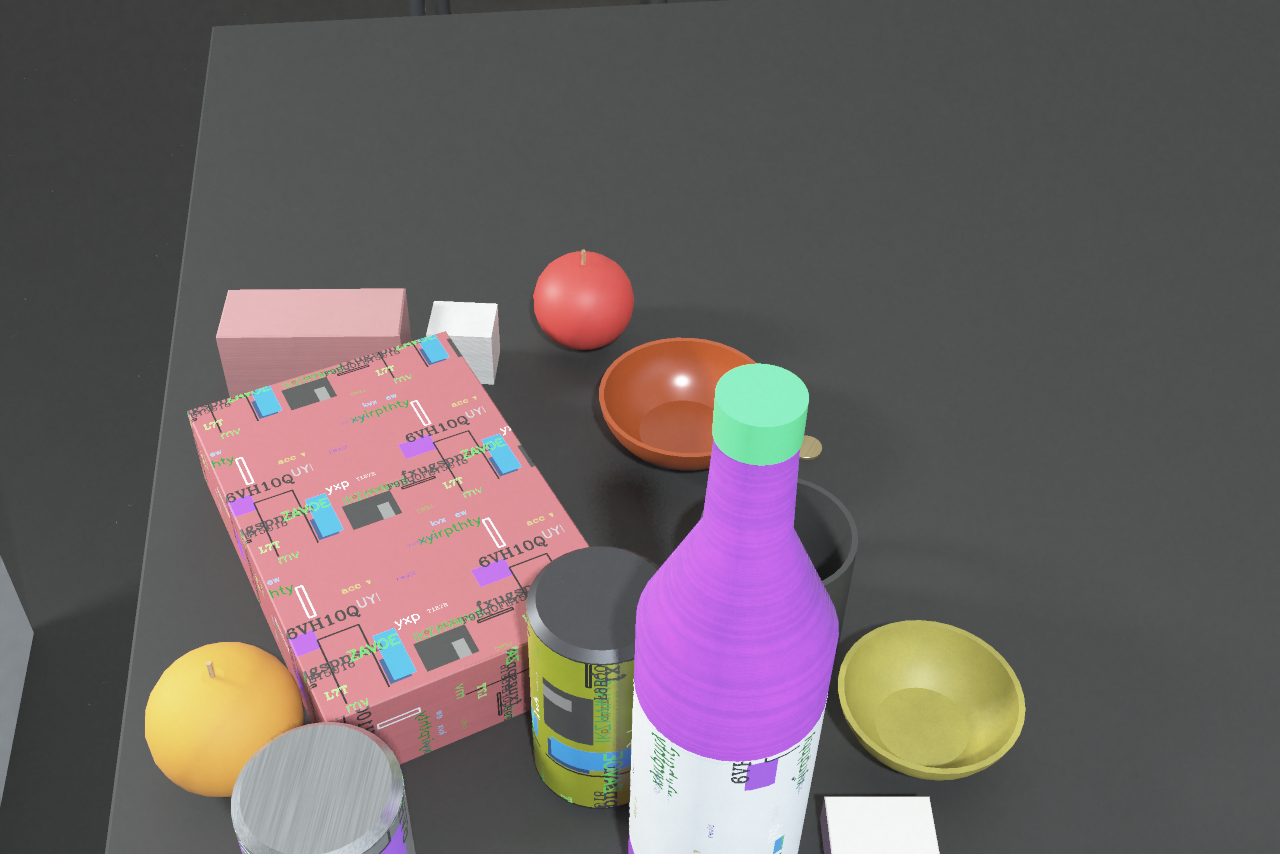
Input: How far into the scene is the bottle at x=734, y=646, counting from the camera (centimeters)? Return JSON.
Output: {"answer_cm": 50.7}
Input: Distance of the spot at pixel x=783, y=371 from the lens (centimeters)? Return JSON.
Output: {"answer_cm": 47.1}
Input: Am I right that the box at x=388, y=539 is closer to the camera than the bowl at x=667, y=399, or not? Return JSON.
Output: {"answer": true}
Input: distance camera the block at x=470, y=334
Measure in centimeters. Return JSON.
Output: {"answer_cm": 88.5}
